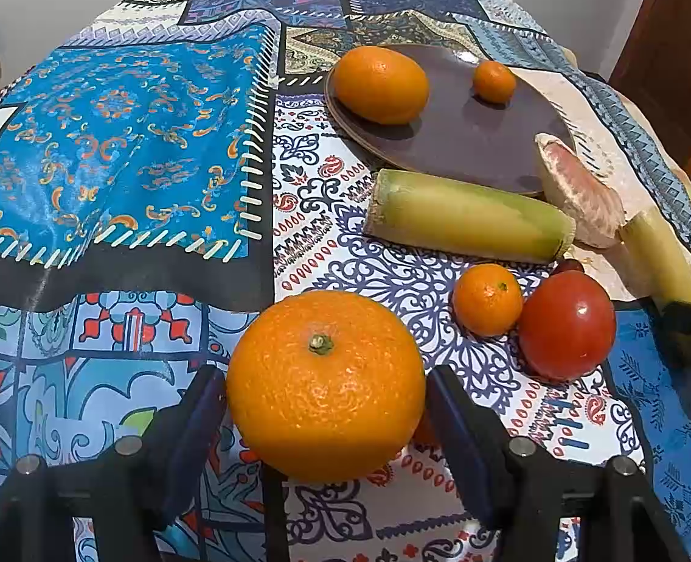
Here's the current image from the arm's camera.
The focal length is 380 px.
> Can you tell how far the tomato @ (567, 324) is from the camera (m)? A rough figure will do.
Close to 0.13m.
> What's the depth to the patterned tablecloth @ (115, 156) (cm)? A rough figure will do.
That's 20cm.
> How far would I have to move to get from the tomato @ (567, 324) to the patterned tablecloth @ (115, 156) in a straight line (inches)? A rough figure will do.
Roughly 11in.
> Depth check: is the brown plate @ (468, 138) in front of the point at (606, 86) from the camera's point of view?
Yes.
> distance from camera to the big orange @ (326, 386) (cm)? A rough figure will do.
I'd say 10cm.
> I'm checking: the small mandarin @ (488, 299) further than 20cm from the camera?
No.
